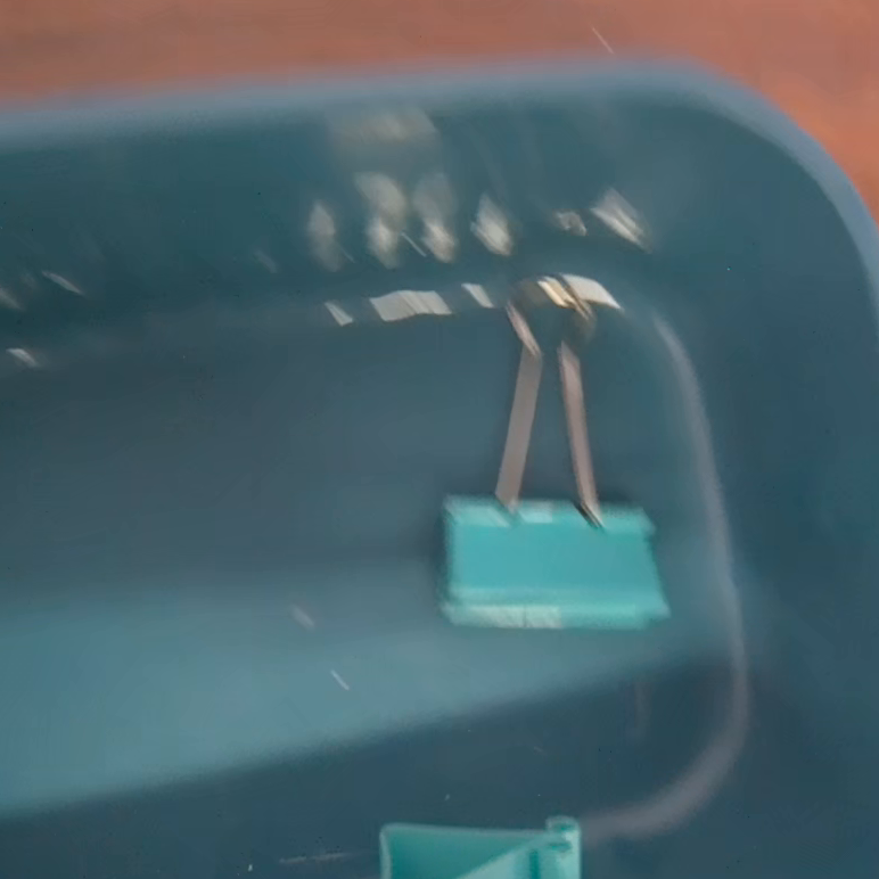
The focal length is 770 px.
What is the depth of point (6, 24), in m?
0.182
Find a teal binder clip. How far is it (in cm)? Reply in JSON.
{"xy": [550, 565], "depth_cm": 18.8}
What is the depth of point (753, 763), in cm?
20.0
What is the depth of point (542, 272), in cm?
19.4
